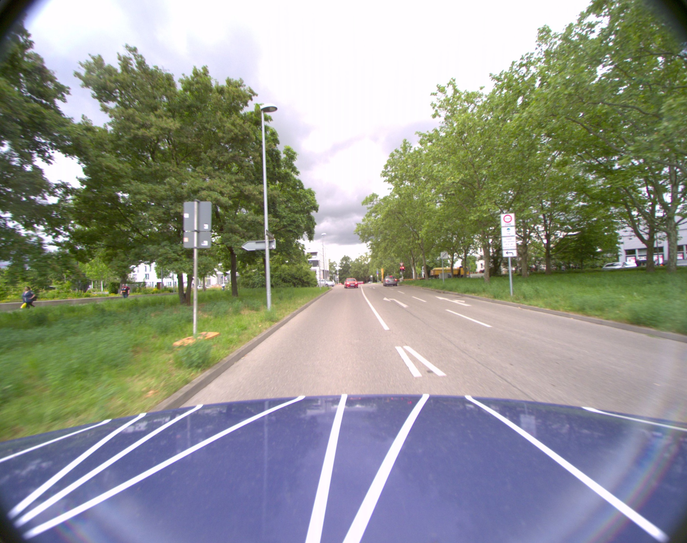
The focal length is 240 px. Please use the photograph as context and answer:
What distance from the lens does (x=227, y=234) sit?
33.7ft

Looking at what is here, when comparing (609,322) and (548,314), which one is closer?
(609,322)

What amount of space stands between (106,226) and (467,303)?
16.0 meters

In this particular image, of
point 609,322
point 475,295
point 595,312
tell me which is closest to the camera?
point 609,322

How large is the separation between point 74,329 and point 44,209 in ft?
12.7

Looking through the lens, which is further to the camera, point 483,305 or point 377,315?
point 483,305

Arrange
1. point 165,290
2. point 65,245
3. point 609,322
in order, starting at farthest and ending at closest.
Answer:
point 165,290 → point 65,245 → point 609,322

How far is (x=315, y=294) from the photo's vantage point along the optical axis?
1770 cm

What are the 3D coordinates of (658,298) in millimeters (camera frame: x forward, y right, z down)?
(7900, 10259, 788)

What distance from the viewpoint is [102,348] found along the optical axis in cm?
394

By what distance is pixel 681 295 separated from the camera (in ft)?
25.6

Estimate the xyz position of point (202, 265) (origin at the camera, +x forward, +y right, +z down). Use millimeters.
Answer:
(8933, -5290, -328)

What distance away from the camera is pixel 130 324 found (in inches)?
282

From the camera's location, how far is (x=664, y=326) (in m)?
5.27

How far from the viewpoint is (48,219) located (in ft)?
24.0

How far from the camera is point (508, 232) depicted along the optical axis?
11.2 metres

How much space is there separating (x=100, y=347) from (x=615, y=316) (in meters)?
11.7

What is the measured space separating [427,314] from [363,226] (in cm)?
2826

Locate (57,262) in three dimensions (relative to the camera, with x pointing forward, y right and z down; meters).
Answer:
(6.90, -8.23, -0.34)

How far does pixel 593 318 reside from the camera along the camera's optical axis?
662cm

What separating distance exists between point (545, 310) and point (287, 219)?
43.3ft

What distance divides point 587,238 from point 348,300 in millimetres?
36471

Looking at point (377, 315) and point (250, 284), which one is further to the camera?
point (250, 284)
